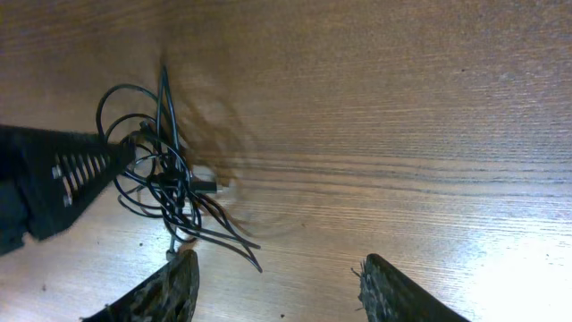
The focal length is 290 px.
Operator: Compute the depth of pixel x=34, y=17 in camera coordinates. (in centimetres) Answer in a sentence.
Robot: The distance from the camera to pixel x=34, y=17 comes out to 33.0 centimetres.
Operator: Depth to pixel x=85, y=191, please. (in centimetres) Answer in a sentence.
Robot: Seen from the camera, pixel x=85, y=191 lies at a depth of 21.1 centimetres.
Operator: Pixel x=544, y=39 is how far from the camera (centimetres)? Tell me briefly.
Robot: The camera sees pixel x=544, y=39 at a depth of 18.7 centimetres.
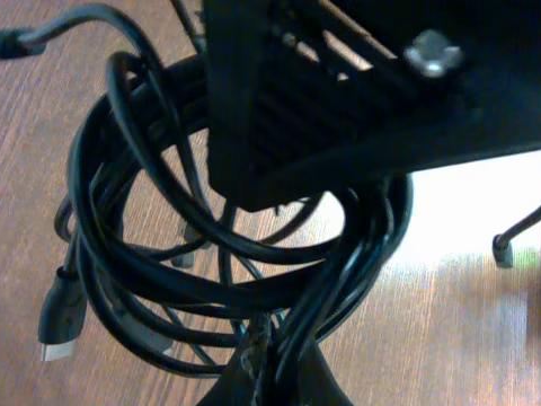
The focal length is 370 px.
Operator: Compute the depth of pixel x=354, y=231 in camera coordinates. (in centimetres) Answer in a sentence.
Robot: The distance from the camera to pixel x=354, y=231 comes out to 9.0 centimetres.
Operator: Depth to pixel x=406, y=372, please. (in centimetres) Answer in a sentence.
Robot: Seen from the camera, pixel x=406, y=372 lies at a depth of 29.2 centimetres.
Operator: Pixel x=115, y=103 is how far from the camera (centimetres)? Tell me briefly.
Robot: The camera sees pixel x=115, y=103 at a depth of 8.7 centimetres.
